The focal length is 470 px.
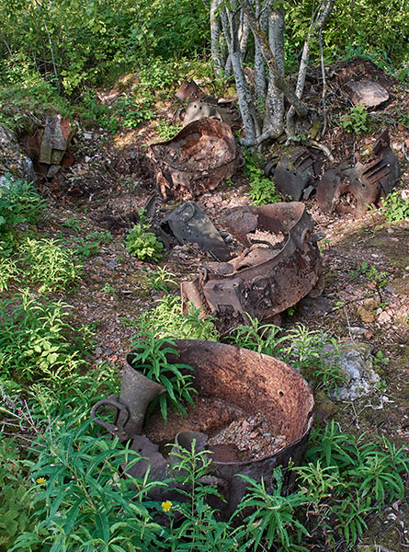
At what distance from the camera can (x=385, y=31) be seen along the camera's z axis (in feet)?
28.1

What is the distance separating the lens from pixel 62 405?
2943 mm

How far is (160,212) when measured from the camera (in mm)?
6258

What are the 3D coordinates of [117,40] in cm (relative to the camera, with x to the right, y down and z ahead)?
(-166, -449, 891)

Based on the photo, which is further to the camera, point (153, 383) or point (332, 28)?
point (332, 28)

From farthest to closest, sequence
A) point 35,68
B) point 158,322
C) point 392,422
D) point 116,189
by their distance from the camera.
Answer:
1. point 35,68
2. point 116,189
3. point 158,322
4. point 392,422

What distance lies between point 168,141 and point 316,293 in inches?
146

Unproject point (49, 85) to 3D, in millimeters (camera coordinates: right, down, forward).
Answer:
(-2536, -3113, 7645)

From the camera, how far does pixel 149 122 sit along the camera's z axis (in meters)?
7.92

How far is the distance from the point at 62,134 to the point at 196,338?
4.64 meters

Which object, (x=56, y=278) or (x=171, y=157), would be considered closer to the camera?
(x=56, y=278)

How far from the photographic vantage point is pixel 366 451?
104 inches

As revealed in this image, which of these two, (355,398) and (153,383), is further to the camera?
(355,398)

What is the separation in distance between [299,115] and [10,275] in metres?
4.75

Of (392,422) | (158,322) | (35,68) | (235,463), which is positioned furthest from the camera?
(35,68)

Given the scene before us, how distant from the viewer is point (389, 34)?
8.55 m

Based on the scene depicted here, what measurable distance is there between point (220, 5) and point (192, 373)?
4.64 meters

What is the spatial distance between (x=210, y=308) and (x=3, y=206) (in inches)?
99.2

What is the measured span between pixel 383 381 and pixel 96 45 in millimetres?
8157

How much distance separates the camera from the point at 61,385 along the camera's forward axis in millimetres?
3217

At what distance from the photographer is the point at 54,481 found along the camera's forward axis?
64.9 inches

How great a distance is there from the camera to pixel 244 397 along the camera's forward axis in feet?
9.80

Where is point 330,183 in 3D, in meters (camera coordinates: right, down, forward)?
(1.64, -1.20, 6.10)
